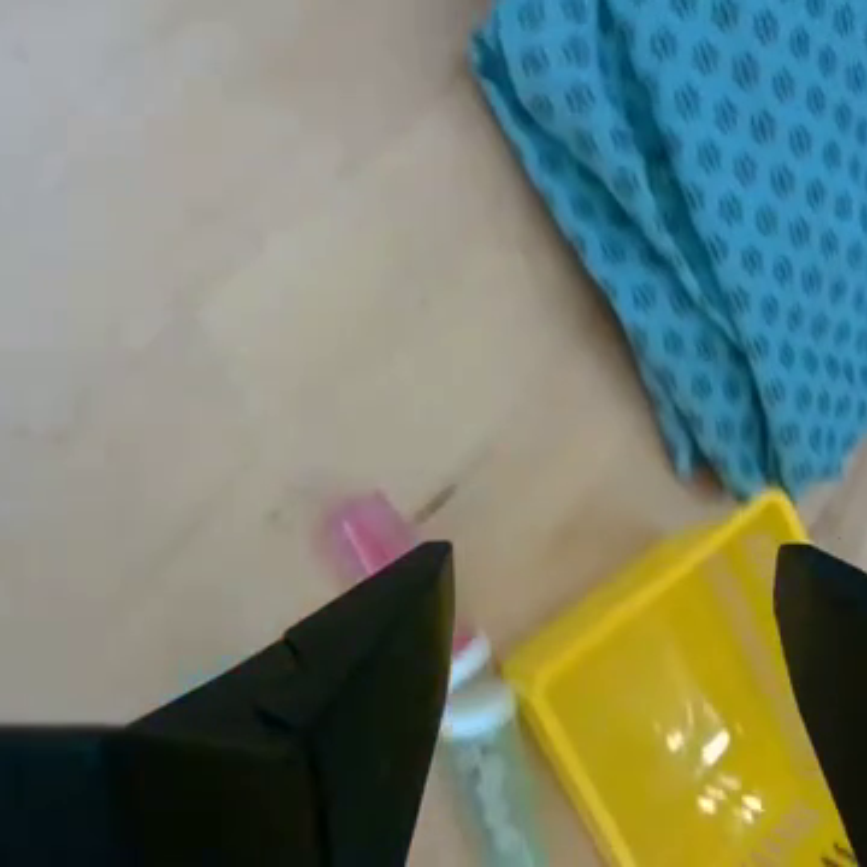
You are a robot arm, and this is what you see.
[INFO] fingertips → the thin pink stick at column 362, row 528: 6.6 inches.
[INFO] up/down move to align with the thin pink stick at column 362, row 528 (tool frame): 2.4 inches down.
